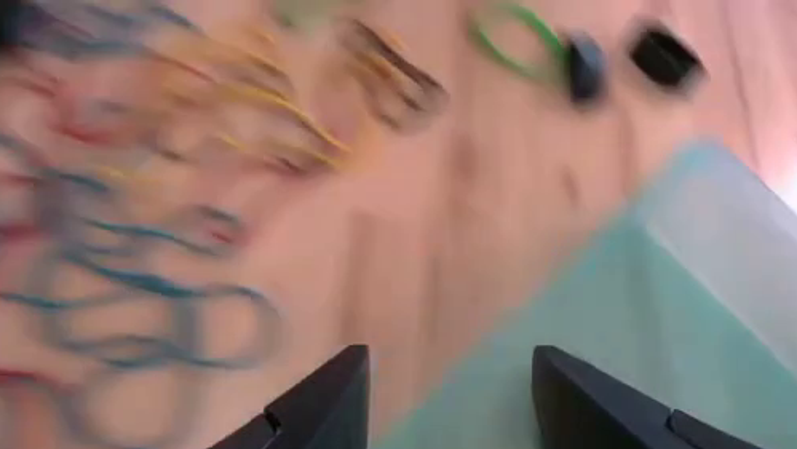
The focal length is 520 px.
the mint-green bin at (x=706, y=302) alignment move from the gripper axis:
Right: 16.0 cm, down: 6.1 cm.
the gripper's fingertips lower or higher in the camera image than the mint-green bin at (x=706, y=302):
Lower.
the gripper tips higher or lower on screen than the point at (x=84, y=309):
Lower.
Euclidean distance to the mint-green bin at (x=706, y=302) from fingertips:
25.2 cm.
